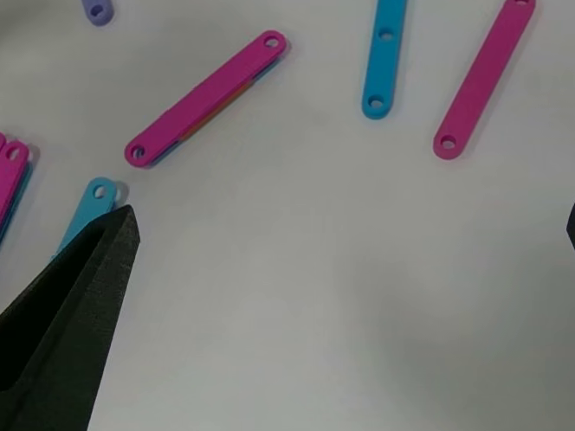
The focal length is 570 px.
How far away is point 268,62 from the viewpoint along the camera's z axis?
370 mm

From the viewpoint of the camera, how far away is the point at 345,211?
0.333m

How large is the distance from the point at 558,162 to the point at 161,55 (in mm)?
269

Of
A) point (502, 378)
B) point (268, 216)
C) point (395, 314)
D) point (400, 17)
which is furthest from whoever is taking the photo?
point (400, 17)

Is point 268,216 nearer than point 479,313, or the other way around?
point 479,313

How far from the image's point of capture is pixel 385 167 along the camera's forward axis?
0.338m

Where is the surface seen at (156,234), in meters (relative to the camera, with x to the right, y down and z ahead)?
(-0.080, 0.012, 0.351)

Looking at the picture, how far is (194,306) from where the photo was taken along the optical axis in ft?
1.077

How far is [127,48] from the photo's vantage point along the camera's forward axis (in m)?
0.410

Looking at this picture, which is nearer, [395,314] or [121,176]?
[395,314]

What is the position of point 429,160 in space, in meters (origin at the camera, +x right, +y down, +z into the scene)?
(0.085, -0.032, 0.334)

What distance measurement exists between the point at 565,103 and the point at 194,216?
23.3 cm

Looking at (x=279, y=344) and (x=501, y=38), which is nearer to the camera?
(x=279, y=344)

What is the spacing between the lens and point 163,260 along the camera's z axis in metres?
0.343

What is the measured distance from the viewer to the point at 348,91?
363 millimetres

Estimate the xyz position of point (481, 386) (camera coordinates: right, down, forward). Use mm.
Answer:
(100, 88, 282)

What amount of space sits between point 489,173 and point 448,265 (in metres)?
0.061

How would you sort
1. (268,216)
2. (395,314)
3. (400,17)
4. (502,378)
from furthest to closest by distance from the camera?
(400,17), (268,216), (395,314), (502,378)

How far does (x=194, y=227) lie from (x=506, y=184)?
0.186 m

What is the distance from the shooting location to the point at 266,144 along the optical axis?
14.16 inches

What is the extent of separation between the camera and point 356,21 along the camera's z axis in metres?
0.381

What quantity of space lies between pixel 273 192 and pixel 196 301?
3.14 inches
